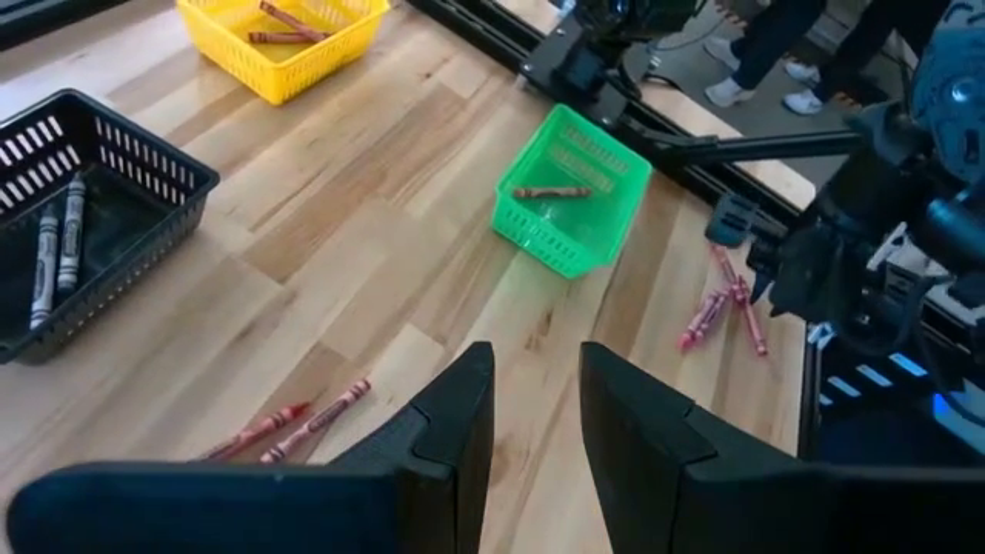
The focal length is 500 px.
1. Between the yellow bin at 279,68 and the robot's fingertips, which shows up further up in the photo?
the yellow bin at 279,68
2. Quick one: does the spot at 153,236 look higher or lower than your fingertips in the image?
higher
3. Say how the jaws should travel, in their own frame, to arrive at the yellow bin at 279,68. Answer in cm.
left: 18.2 centimeters; up: 8.0 centimeters; forward: 32.8 centimeters
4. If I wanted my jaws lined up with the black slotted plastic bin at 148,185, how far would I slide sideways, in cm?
left: 25.6 centimeters
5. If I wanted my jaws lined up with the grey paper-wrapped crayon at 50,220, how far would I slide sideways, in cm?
left: 29.6 centimeters
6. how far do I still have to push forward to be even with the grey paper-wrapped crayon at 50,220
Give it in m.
0.213 meters
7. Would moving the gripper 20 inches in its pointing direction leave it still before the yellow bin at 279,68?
no
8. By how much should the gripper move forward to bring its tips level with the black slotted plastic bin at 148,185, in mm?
253 millimeters
